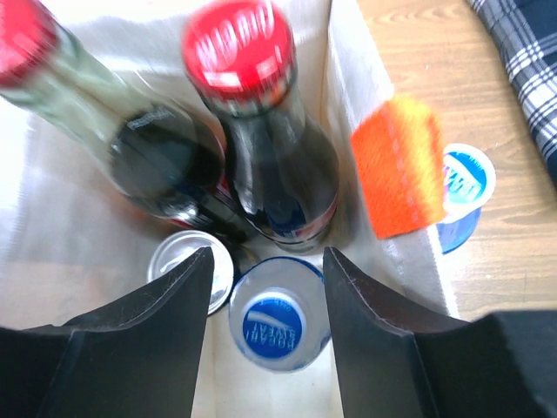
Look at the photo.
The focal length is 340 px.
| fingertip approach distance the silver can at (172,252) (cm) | 3.6 |
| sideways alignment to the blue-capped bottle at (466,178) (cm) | right by 8.4 |
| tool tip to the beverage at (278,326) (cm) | 3.0 |
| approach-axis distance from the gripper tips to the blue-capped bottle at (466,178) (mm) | 20 |
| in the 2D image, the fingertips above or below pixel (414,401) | above |
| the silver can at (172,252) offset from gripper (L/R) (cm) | left by 6.1 |
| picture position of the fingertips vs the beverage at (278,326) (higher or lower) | higher |
